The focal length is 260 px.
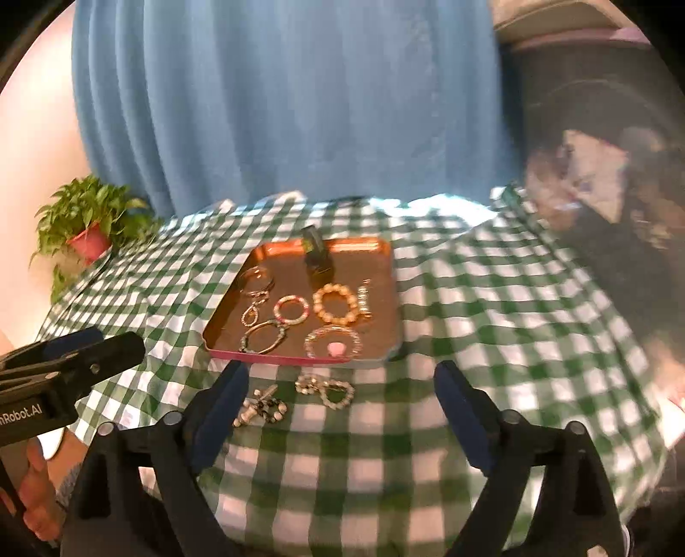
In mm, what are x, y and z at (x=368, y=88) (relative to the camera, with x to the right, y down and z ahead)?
(54, -396, 402)

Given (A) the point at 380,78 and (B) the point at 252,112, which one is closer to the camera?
(A) the point at 380,78

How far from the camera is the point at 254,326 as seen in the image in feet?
1.097

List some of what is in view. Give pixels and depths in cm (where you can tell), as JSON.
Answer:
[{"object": "orange bead bracelet", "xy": [337, 304]}, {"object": "potted plant", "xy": [87, 227]}, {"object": "pink charm", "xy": [334, 345], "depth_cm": 29.6}, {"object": "copper tray", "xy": [376, 253], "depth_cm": 44.3}]

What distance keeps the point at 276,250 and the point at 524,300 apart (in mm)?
431

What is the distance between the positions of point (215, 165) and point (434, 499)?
0.787 m

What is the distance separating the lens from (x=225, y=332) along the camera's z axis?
1.094 feet

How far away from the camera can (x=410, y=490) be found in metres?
0.163

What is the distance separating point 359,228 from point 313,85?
12.64 inches

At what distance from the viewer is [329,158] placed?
51.9 cm

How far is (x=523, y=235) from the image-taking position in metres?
0.440

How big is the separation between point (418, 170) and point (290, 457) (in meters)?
0.546

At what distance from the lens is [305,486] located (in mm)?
180

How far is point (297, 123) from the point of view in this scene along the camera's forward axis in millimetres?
470

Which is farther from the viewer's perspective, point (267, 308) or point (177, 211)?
point (177, 211)

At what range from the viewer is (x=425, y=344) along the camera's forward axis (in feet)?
0.936

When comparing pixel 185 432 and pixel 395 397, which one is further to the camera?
pixel 395 397

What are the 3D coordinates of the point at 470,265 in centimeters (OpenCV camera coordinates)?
(20.8, -4.1, 38.7)
